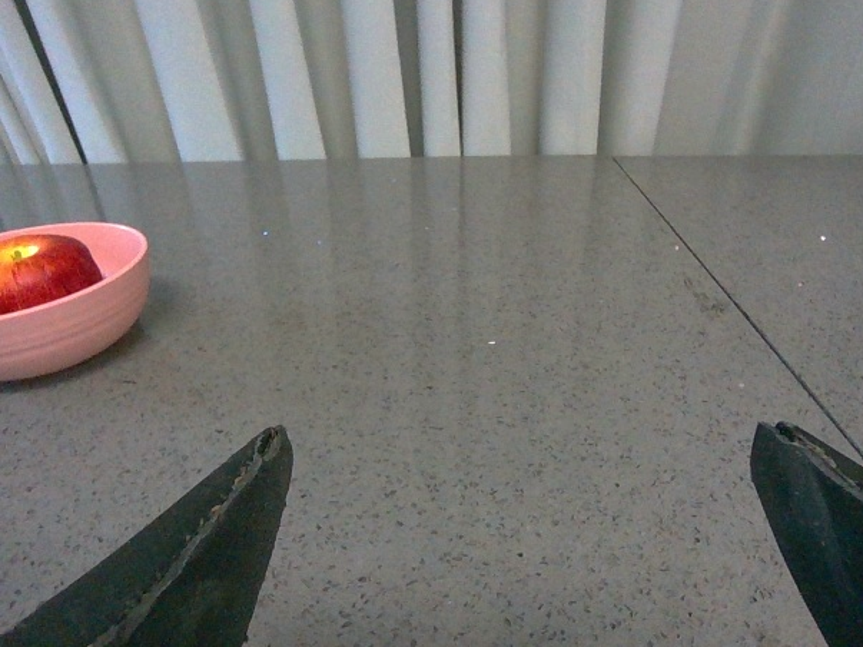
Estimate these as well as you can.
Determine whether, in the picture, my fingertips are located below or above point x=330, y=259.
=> below
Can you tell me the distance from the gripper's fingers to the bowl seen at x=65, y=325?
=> 28.4 cm
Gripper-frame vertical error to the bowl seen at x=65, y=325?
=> 8.3 cm down
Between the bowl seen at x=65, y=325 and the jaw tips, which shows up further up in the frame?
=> the bowl seen at x=65, y=325
